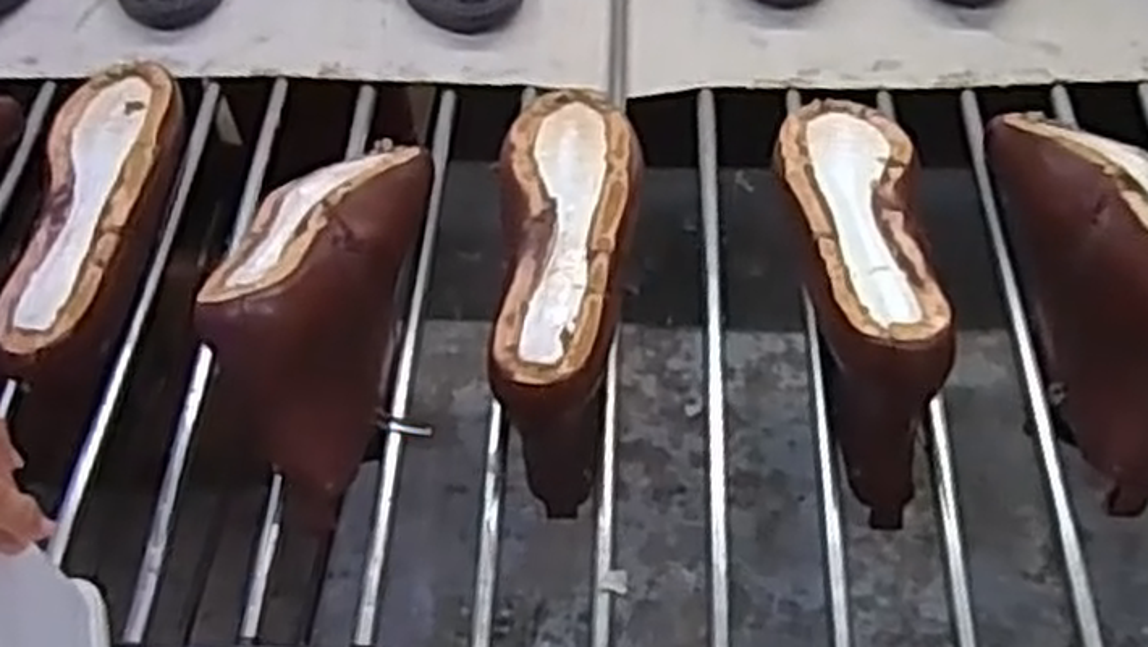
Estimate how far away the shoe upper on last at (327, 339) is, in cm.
66.7
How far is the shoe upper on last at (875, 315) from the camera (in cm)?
68.1
